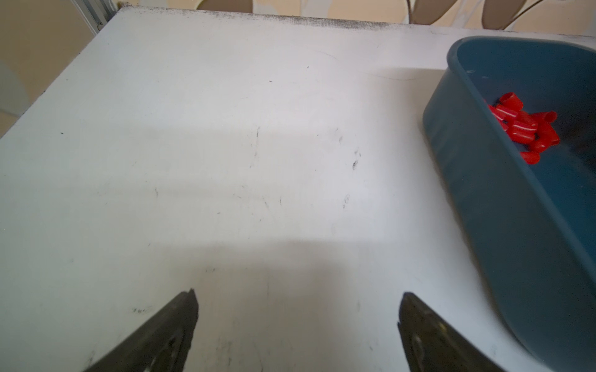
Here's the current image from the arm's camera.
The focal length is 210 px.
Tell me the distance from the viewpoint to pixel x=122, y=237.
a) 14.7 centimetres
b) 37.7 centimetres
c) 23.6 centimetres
a) 14.7 centimetres
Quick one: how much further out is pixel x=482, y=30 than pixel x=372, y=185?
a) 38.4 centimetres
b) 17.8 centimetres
b) 17.8 centimetres
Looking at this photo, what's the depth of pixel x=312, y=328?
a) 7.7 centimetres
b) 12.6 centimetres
b) 12.6 centimetres
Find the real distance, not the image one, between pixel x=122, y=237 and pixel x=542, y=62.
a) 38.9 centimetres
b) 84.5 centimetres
a) 38.9 centimetres
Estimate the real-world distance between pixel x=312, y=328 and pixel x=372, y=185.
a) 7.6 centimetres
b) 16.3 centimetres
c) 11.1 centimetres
c) 11.1 centimetres
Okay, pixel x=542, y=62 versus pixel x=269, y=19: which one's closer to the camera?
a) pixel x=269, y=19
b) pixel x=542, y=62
b) pixel x=542, y=62
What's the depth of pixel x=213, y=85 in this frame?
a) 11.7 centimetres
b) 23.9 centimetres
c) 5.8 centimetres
b) 23.9 centimetres
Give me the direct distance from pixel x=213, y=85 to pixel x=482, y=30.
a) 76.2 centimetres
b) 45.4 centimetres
b) 45.4 centimetres
